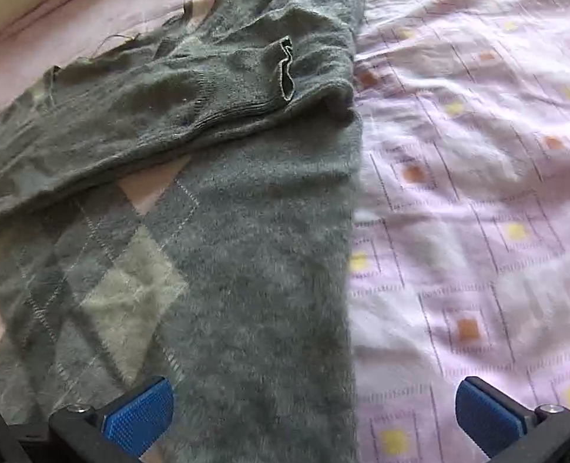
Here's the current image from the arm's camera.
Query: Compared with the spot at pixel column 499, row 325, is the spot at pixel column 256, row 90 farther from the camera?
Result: yes
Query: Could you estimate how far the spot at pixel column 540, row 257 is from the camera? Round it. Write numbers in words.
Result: eighteen centimetres
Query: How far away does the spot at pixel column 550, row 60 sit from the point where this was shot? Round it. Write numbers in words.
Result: twenty-four centimetres
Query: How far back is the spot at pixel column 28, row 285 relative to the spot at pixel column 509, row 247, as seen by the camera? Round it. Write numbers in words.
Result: seven centimetres
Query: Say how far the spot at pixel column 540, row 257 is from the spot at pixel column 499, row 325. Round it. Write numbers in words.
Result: four centimetres
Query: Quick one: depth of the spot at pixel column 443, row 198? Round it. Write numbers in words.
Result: twenty-one centimetres
